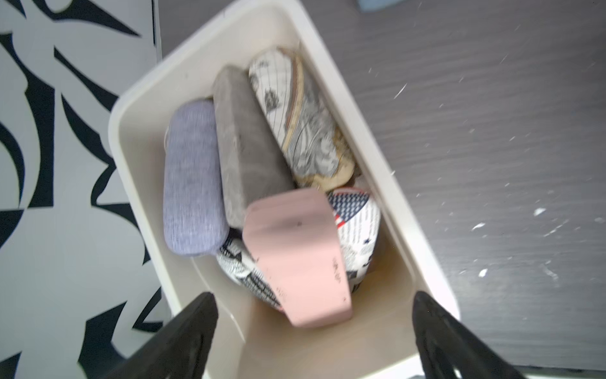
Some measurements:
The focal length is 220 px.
Q: Can you tell how far the surface at [354, 135] is from the camera?
A: About 17.2cm
Q: Can you tell how far the surface at [534, 88] is from the camera?
A: About 27.8cm
Q: Can you tell how far the surface at [158, 192] is from the camera?
A: About 23.6cm
